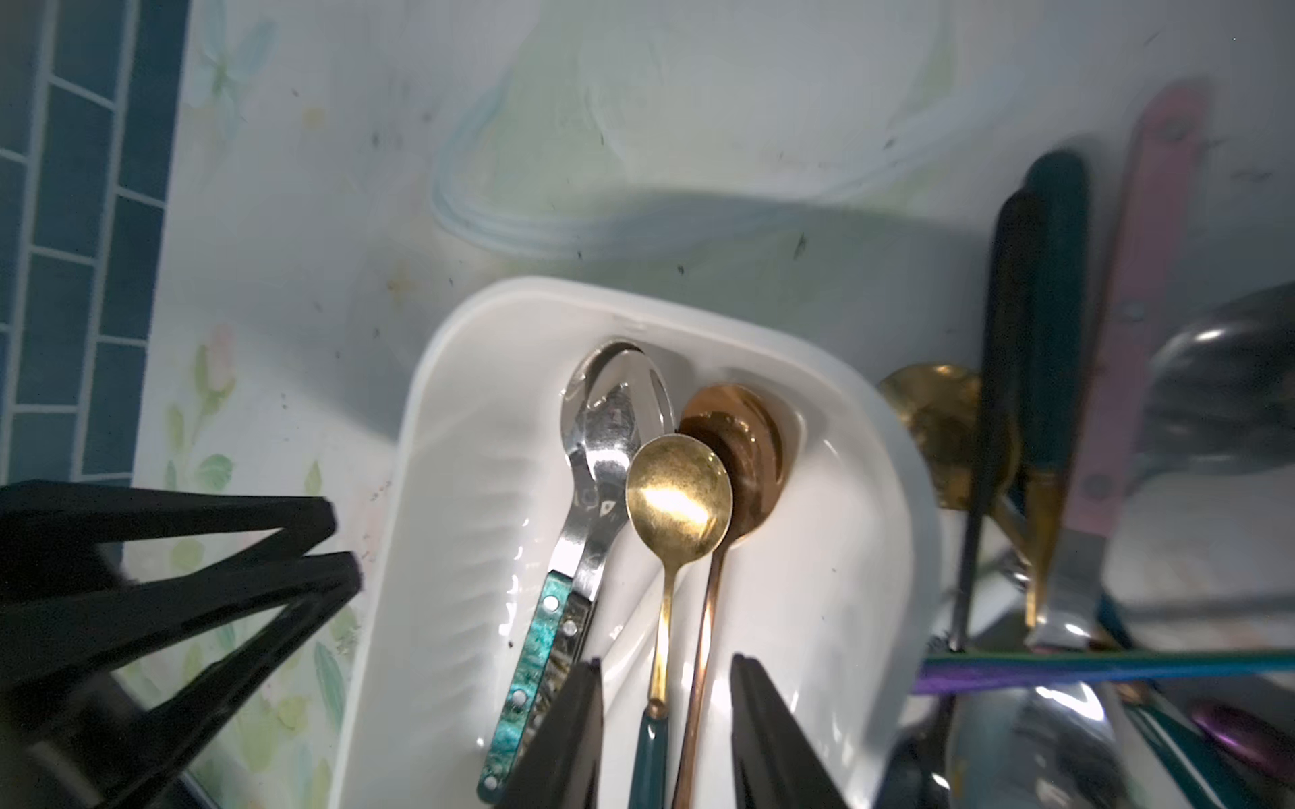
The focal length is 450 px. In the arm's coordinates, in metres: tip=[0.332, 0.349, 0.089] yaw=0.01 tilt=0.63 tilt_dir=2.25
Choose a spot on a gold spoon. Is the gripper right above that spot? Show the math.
Gold spoon: pixel (677, 487)
Spot straight below the gripper: (745, 565)
Error right in the picture ≈ -0.015 m
Error up in the picture ≈ 0.029 m
Picture right, in the arm's axes = (cos(yaw), sin(yaw)) = (cos(0.01), sin(0.01)) = (1.000, 0.010)
Picture up, in the arm's axes = (-sin(yaw), cos(yaw)) = (-0.010, 1.000)
Move = error right · picture right + error up · picture up = -0.015 · (1.000, 0.010) + 0.029 · (-0.010, 1.000) = (-0.015, 0.029) m
Target = tip + move = (0.332, 0.349) + (-0.015, 0.029) = (0.317, 0.378) m
Length of the move = √((-0.015)² + 0.029²) = 0.033 m
Lined up (within 0.02 m)? 0.033 ≥ 0.02, so no
